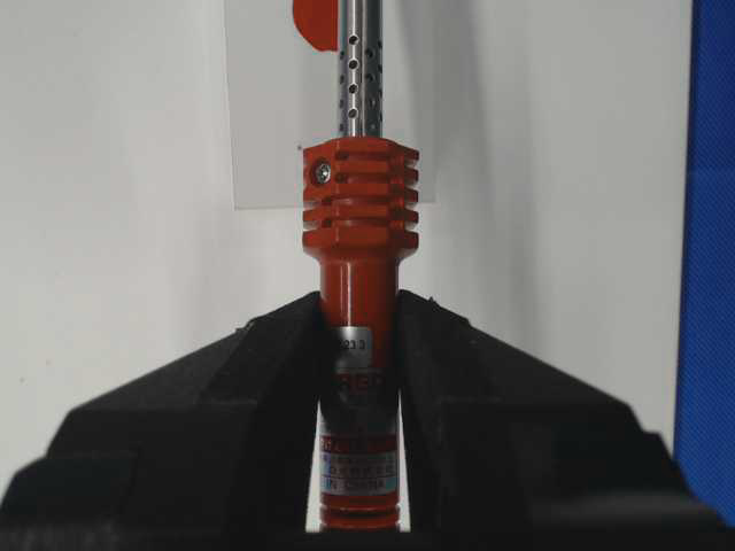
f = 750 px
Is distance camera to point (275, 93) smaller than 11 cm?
no
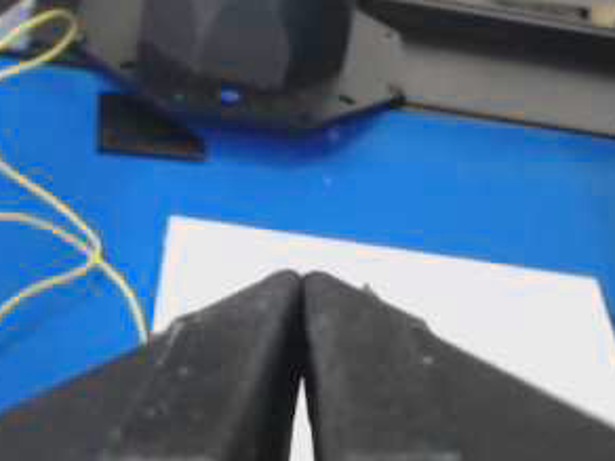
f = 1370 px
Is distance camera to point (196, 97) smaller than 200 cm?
yes
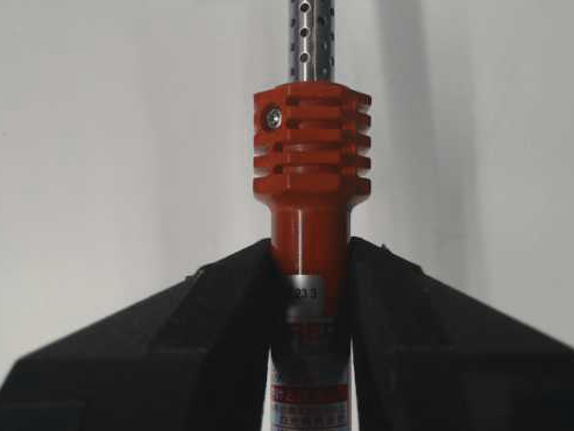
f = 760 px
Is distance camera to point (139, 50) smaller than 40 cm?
yes
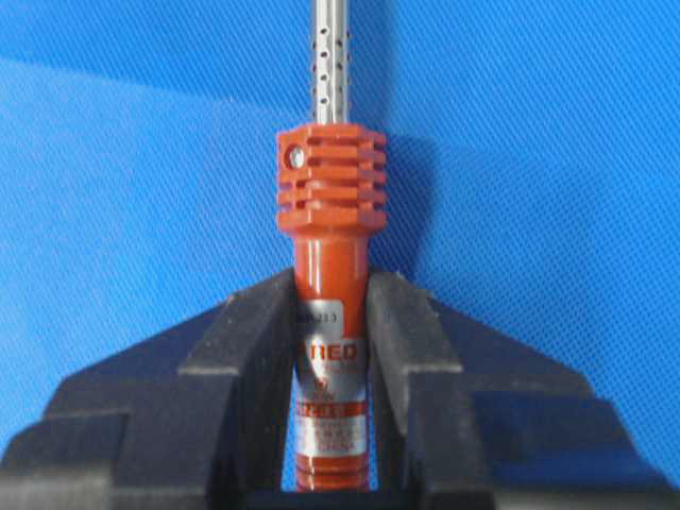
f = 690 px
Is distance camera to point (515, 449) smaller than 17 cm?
yes
